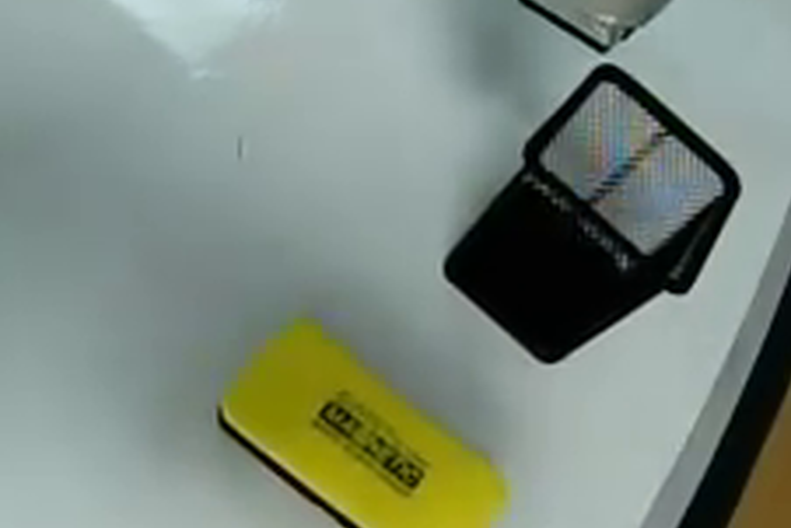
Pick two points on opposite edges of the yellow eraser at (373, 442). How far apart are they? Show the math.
Actual size ≈ 4.9 cm
Opposite edges: (324, 504), (405, 403)
Apparent size = √((405 − 324)² + (504 − 403)²) = 129 px
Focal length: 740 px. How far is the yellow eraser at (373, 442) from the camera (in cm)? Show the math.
Distance from the camera = focal length × actual size / apparent size = 740 × 4.9 / 129 = 28.1 cm
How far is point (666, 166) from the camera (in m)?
0.290
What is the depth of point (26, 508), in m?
0.252
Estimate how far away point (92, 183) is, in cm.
31.1
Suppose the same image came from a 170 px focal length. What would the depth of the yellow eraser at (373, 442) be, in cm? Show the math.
Distance from the camera = focal length × actual size / apparent size = 170 × 4.9 / 129 = 6.5 cm
